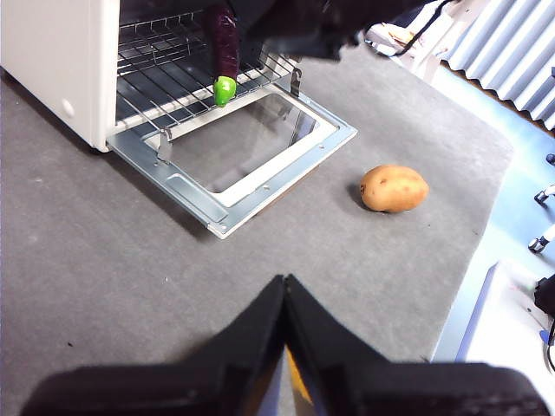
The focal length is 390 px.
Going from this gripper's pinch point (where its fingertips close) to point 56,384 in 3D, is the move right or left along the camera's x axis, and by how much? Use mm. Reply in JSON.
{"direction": "left", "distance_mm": 32}

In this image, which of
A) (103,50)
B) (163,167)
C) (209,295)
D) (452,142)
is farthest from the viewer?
(452,142)

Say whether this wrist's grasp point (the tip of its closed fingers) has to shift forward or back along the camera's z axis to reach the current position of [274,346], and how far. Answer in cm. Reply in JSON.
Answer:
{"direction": "back", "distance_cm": 2.4}

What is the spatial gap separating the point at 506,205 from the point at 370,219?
1.898 metres

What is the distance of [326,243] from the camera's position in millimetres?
464

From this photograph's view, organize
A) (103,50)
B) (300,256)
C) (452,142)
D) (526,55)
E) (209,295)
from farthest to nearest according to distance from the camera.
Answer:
(526,55)
(452,142)
(300,256)
(209,295)
(103,50)

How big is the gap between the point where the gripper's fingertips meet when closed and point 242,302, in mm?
267

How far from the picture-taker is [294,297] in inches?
4.31

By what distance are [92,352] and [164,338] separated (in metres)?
0.055

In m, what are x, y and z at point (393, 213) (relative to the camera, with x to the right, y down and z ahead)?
(0.150, 0.007, 0.542)

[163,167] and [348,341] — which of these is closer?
[348,341]

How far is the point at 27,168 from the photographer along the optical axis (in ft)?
1.301

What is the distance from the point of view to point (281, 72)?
61.5cm

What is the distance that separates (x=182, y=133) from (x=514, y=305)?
459 mm

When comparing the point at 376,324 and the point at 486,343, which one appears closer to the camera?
the point at 376,324

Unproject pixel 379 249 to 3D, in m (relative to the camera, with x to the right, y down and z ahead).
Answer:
(0.118, 0.051, 0.488)

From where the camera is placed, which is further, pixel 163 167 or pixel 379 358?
pixel 163 167

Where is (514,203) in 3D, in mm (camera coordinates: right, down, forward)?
(1248, -28, 2144)

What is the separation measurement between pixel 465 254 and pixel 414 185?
0.123m

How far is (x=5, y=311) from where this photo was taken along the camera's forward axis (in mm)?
307

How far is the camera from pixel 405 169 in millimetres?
519

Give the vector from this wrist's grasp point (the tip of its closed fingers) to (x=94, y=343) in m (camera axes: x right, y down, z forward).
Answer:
(-0.151, 0.078, 0.191)

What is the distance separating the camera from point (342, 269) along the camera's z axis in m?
0.448

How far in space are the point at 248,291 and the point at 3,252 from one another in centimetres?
21.5

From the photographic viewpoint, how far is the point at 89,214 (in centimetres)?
38.6

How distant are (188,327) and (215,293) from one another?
0.042 metres

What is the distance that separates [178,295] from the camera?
36.3cm
